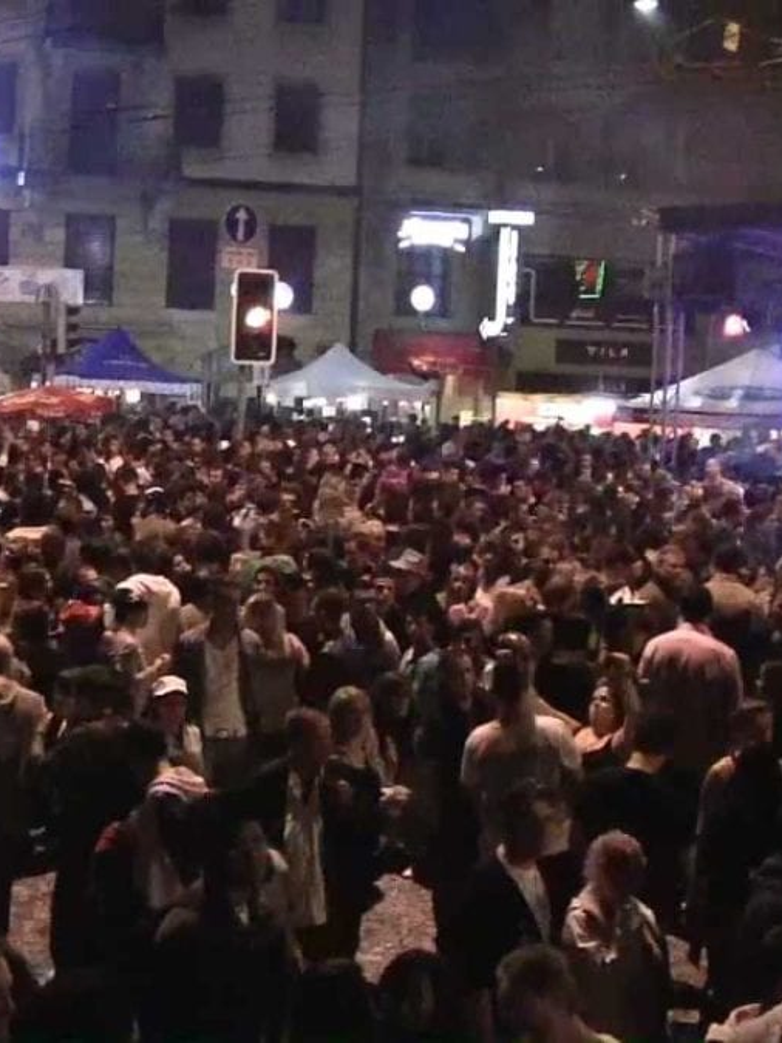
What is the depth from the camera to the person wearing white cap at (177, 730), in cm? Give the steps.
Edges: (171, 674), (200, 774)
True size across the line of sight ≈ 37.8 cm
Apparent size = √((200 − 171)² + (774 − 674)²) = 104 px
Focal length ≈ 2150 px
Depth = focal length × true size / apparent size = 2150 × 37.8 / 104 = 781.4 cm
